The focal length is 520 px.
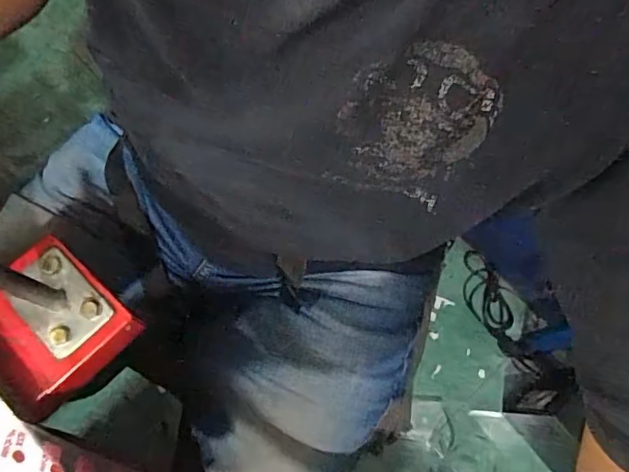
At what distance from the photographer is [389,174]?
0.28m

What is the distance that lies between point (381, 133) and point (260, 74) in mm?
69

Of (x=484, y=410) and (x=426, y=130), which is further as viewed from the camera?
(x=484, y=410)

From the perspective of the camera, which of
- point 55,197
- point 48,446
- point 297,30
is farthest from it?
point 55,197

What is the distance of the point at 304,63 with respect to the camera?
239 mm

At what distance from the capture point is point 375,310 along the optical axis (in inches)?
19.31

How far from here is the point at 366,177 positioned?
11.58 inches

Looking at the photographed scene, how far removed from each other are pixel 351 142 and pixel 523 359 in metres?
1.07

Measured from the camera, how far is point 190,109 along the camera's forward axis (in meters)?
0.33

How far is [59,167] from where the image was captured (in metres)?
0.49

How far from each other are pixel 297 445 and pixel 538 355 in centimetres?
85.9

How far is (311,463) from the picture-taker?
1.586 feet

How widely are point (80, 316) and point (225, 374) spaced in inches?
8.13

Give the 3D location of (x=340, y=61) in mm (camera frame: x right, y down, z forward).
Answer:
(11, -76, 226)

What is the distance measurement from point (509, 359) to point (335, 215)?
3.293 ft

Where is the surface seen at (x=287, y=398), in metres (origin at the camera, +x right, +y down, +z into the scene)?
(-0.024, 0.148, 0.480)

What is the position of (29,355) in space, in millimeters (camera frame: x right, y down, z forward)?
(-166, 70, 305)

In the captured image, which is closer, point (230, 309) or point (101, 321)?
point (101, 321)

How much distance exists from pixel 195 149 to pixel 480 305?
0.99 meters

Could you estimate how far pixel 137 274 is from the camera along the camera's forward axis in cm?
48.4

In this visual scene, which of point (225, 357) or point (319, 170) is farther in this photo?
point (225, 357)

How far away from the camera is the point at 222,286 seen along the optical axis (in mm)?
486

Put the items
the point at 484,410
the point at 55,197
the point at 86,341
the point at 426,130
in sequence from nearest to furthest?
the point at 426,130, the point at 86,341, the point at 55,197, the point at 484,410
